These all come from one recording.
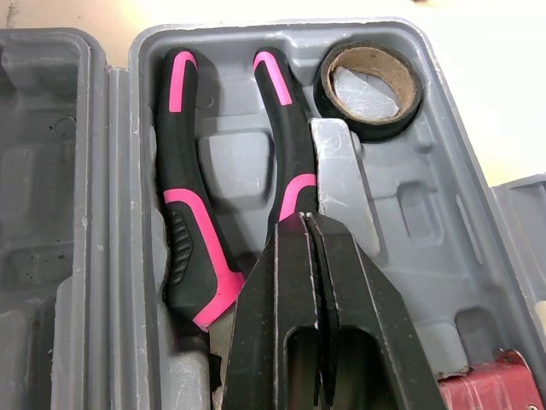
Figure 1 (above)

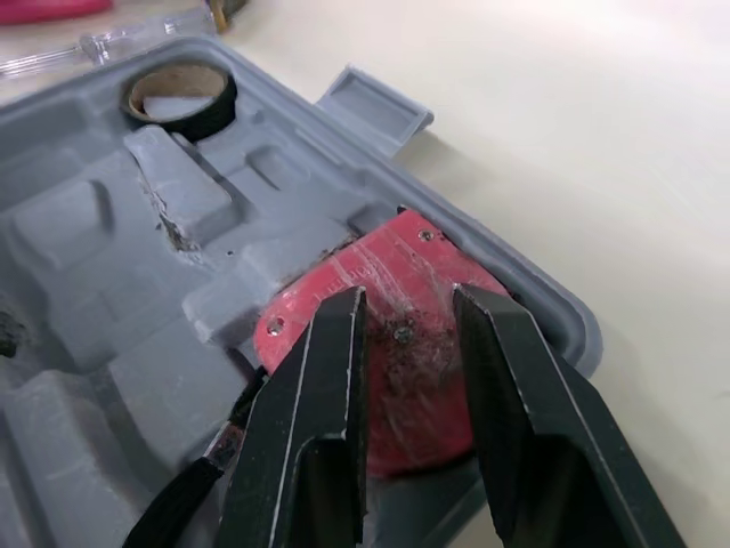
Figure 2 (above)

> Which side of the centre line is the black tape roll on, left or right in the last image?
left
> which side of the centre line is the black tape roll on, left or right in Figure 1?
right
